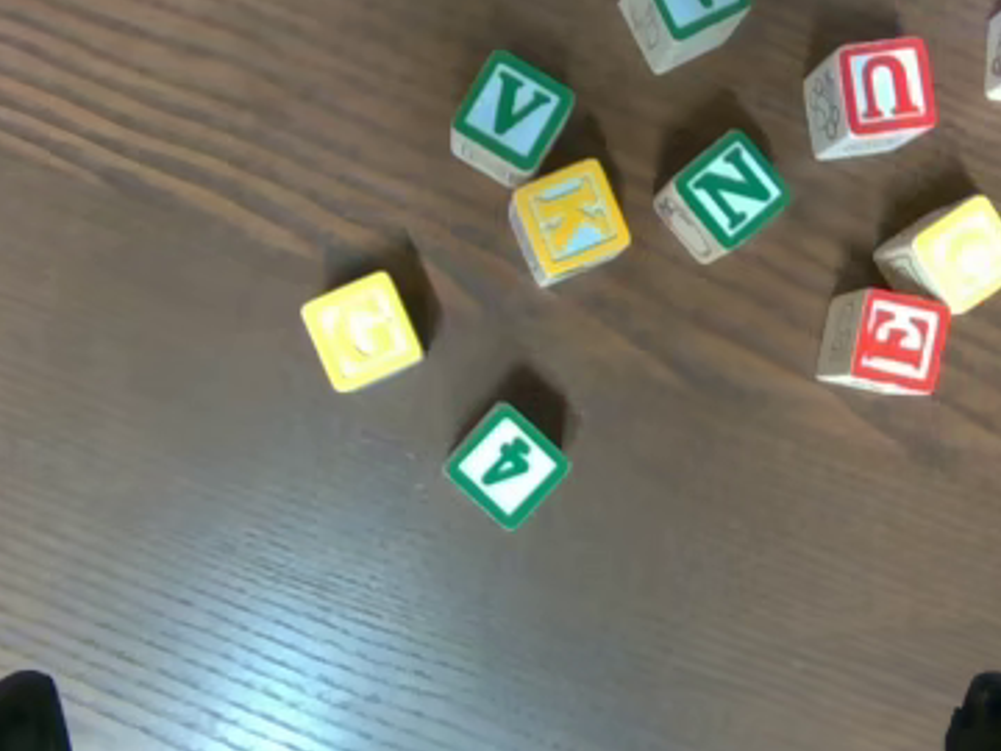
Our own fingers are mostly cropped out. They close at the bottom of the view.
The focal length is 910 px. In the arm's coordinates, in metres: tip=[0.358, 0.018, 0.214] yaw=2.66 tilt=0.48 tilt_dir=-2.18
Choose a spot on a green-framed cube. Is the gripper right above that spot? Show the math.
Green-framed cube: at (510, 465)
Spot straight below the gripper: (454, 512)
Offset right in the picture ≈ 0.017 m
Offset up in the picture ≈ 0.018 m
Picture right, in the arm's axes = (cos(yaw), sin(yaw)) = (cos(2.66), sin(2.66)) = (-0.886, 0.463)
Picture up, in the arm's axes = (-sin(yaw), cos(yaw)) = (-0.463, -0.886)
Move = offset right × picture right + offset up × picture up = 0.017 × (-0.886, 0.463) + 0.018 × (-0.463, -0.886) = (-0.023, -0.008) m
Target = tip + move = (0.358, 0.018) + (-0.023, -0.008) = (0.335, 0.010) m
Distance to move = √((-0.023)² + (-0.008)²) = 0.024 m
Lined up (within 0.02 m)? 0.024 ≥ 0.02, so no
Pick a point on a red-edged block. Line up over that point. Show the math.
Red-edged block: at (888, 326)
Spot straight below the gripper: (454, 512)
Offset right in the picture ≈ 0.139 m
Offset up in the picture ≈ 0.065 m
Picture right, in the arm's axes = (cos(yaw), sin(yaw)) = (cos(2.66), sin(2.66)) = (-0.886, 0.463)
Picture up, in the arm's axes = (-sin(yaw), cos(yaw)) = (-0.463, -0.886)
Move = offset right × picture right + offset up × picture up = 0.139 × (-0.886, 0.463) + 0.065 × (-0.463, -0.886) = (-0.153, 0.007) m
Target = tip + move = (0.358, 0.018) + (-0.153, 0.007) = (0.205, 0.025) m
Distance to move = √((-0.153)² + 0.007²) = 0.153 m
Already lined up (within 0.02 m)? 0.153 ≥ 0.02, so no
